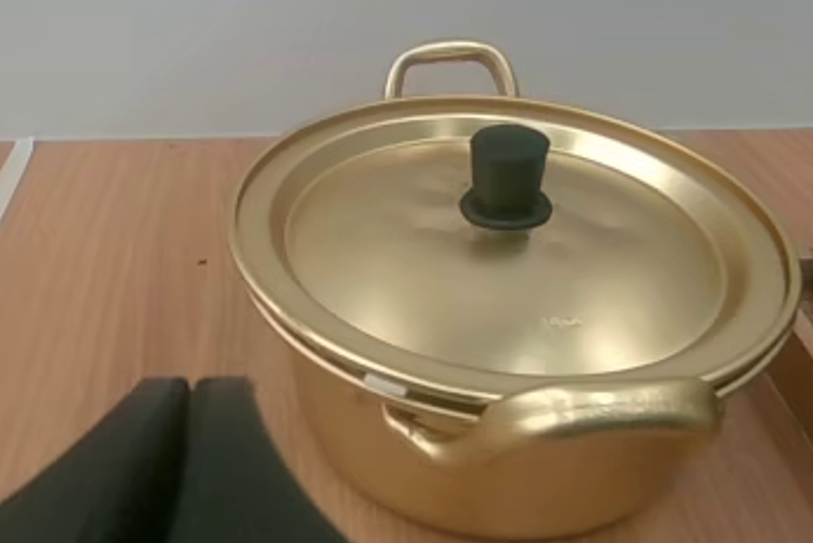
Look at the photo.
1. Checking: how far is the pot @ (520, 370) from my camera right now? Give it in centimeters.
It's 23.4 cm away.
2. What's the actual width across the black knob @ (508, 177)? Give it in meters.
0.021 m or so.
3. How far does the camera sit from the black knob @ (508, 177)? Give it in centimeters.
Its depth is about 27.0 cm.
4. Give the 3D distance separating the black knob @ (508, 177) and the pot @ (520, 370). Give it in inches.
Straight line: 2.5 in.
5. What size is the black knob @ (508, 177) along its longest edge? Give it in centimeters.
I'd guess 3.1 cm.
